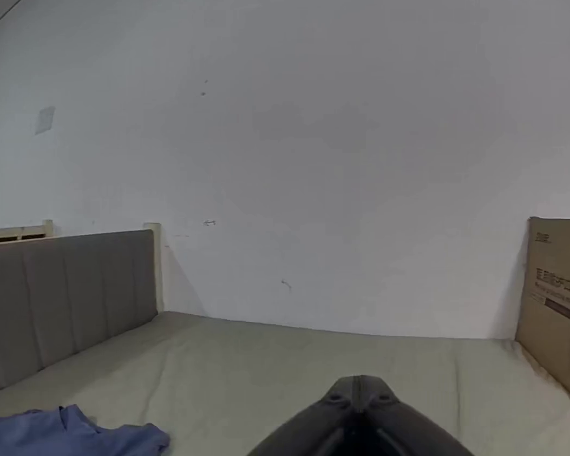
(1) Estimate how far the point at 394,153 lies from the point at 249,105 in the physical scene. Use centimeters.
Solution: 60.0 centimeters
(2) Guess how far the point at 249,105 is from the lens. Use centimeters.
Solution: Looks like 118.5 centimeters.
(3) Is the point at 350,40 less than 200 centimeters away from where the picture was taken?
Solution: yes
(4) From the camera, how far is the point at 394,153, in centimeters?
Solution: Looks like 103.6 centimeters.
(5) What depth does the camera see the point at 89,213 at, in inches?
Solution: Somewhere near 57.2 inches.
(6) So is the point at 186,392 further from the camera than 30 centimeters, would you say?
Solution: yes
